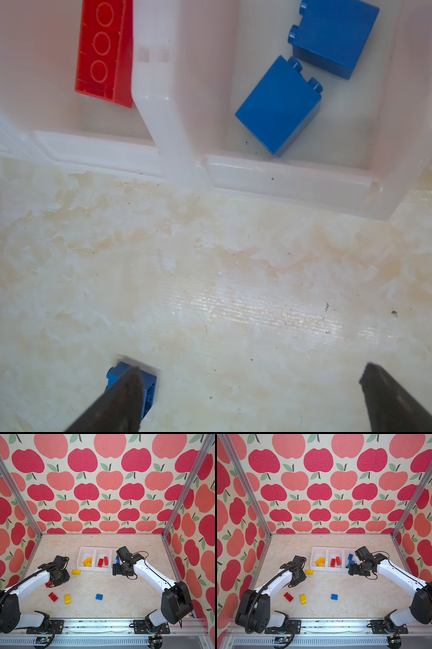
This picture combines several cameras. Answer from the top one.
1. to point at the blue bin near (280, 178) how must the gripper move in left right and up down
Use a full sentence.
Relative to where the gripper currently aims, the blue bin near (280, 178) lies 1.7 cm to the right and 4.4 cm up.
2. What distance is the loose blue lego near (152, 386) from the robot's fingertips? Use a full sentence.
The distance from the fingertips to the loose blue lego near (152, 386) is 19.3 cm.
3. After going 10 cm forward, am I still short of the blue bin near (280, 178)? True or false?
False.
